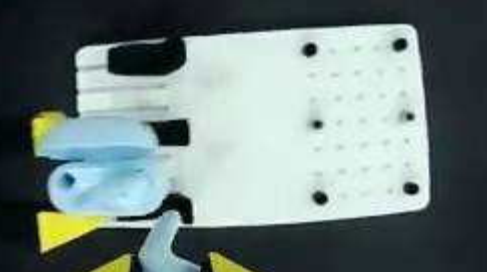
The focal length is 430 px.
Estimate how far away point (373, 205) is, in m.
0.319
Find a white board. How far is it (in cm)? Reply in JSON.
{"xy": [305, 119], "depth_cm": 33.2}
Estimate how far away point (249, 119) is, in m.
0.339
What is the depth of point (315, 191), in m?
0.327
